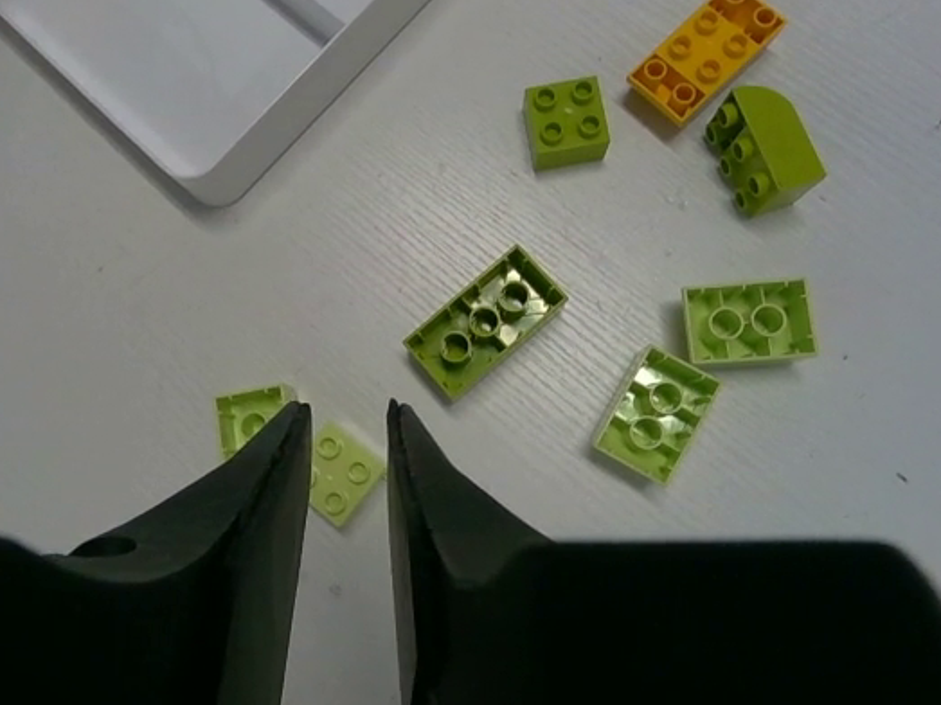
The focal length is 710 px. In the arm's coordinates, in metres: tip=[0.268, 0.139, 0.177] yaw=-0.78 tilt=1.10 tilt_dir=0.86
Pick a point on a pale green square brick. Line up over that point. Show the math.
Pale green square brick: pixel (346, 479)
Where the gripper would land: (414, 455)
Error right in the image: about -0.026 m
Error up in the image: about -0.010 m
Image right, in the arm's axes = (cos(yaw), sin(yaw)) = (cos(-0.78), sin(-0.78)) = (0.711, -0.703)
Image up, in the arm's axes = (-sin(yaw), cos(yaw)) = (0.703, 0.711)
Move = error right * image right + error up * image up = -0.026 * (0.711, -0.703) + (-0.010) * (0.703, 0.711) = (-0.026, 0.011) m
Goal = tip + move = (0.268, 0.139) + (-0.026, 0.011) = (0.242, 0.150) m
Length of the move = sqrt((-0.026)^2 + 0.011^2) = 0.028 m
Lined up already (within 0.02 m)? 0.028 >= 0.02, so no
